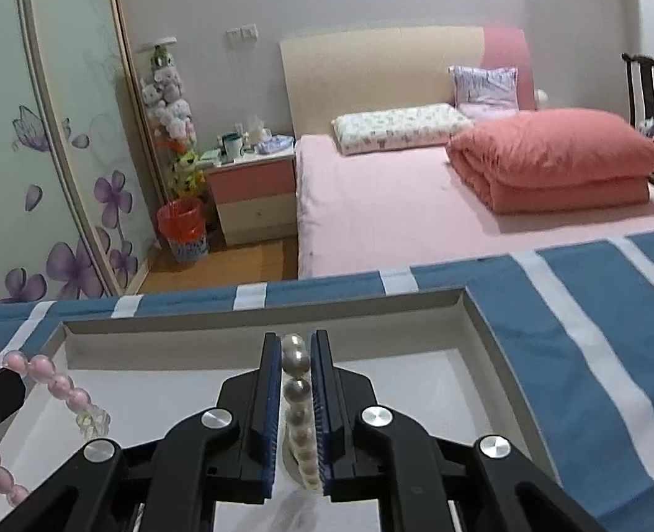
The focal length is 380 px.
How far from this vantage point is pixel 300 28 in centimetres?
177.5

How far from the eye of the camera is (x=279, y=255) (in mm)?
1884

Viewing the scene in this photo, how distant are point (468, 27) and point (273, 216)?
1.547 metres

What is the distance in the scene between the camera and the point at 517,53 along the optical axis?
1.788 m

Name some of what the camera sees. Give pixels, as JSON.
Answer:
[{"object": "pearl bracelet", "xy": [296, 421]}]

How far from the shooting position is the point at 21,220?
3.246 ft

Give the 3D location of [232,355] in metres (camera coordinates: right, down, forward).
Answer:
(-0.067, 0.065, 0.265)

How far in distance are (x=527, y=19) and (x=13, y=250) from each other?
9.233 ft

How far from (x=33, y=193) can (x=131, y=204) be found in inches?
29.43

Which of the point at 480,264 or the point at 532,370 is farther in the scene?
the point at 480,264

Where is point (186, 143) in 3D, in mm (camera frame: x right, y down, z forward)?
(-750, -655, 1888)

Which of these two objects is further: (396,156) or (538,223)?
(396,156)

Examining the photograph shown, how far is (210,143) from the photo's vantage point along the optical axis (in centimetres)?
205.5

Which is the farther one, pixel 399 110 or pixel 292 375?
pixel 399 110

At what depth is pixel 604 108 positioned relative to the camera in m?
2.012

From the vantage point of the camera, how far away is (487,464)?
2.46 inches

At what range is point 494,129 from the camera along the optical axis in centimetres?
108.6

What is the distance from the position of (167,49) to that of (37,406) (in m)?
2.052
